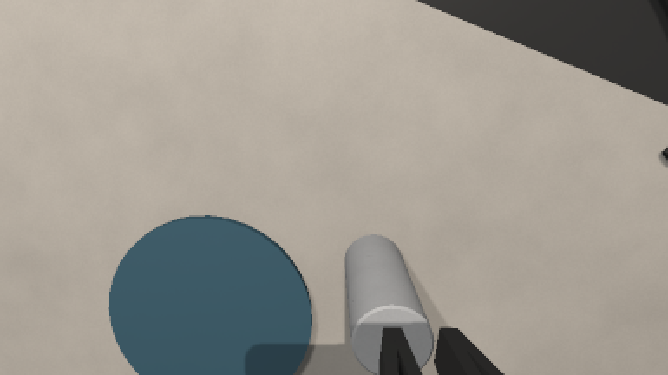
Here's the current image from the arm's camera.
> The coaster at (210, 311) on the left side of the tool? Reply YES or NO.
YES.
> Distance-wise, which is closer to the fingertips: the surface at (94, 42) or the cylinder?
The cylinder is nearer.
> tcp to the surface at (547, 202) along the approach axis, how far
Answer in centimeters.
Still 7.9 centimeters.
